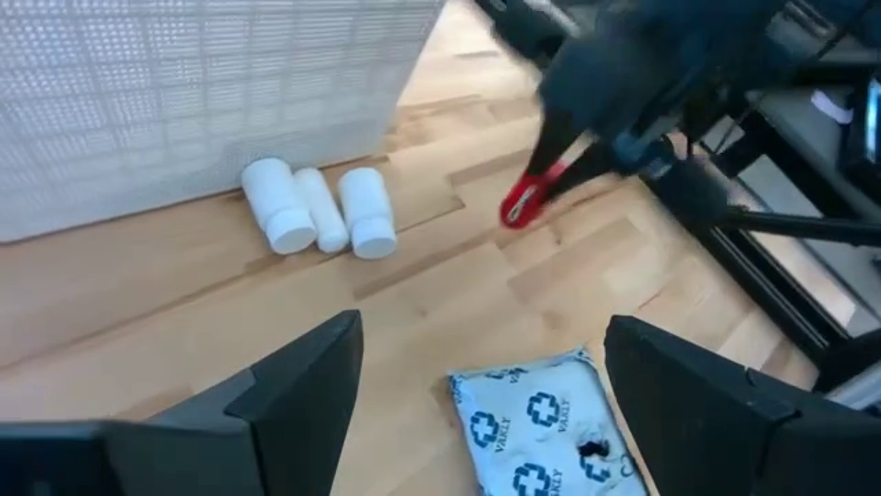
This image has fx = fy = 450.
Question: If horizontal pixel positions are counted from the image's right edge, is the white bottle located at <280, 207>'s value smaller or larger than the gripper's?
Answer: larger

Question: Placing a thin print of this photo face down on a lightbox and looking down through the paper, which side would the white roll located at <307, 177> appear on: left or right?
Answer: right

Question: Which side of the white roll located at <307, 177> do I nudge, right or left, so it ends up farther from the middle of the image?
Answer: right

